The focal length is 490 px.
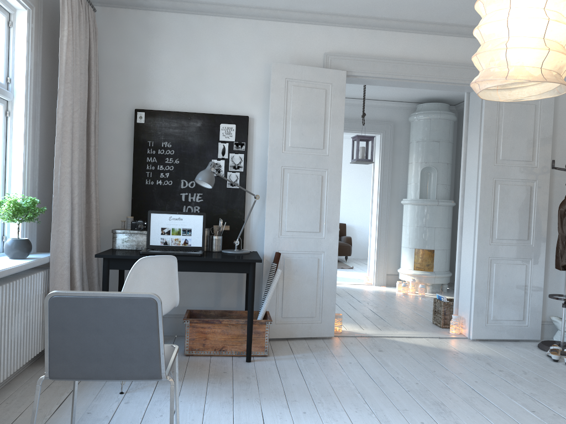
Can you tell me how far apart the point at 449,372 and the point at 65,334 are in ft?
8.92

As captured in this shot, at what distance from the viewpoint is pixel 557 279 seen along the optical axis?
461 centimetres

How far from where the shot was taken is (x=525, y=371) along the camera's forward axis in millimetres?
3631

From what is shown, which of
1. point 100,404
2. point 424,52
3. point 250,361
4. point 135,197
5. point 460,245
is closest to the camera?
point 100,404

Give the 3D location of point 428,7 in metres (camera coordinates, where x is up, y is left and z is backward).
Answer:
(1.74, -1.19, -3.99)

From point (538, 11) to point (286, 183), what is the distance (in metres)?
2.68

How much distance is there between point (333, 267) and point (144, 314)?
8.58ft

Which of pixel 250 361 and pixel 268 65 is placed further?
pixel 268 65

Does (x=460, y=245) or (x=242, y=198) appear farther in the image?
(x=460, y=245)

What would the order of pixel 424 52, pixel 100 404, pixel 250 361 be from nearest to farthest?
pixel 100 404, pixel 250 361, pixel 424 52

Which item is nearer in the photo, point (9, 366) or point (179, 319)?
point (9, 366)

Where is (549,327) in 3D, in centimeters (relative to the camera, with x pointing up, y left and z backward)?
(-100, -250, -459)

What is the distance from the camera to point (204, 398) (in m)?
2.88

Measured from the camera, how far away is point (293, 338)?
169 inches

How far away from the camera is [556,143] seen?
4.56m

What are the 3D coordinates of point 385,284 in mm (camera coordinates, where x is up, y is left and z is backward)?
(-975, -1570, -7503)

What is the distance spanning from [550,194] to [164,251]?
3.53 metres

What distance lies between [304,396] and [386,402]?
1.61 feet

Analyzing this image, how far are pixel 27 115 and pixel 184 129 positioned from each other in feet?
4.09

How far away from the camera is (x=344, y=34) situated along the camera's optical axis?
431 cm

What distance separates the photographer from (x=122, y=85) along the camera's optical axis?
13.5ft

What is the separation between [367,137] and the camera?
575cm

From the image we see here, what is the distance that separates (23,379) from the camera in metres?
3.05
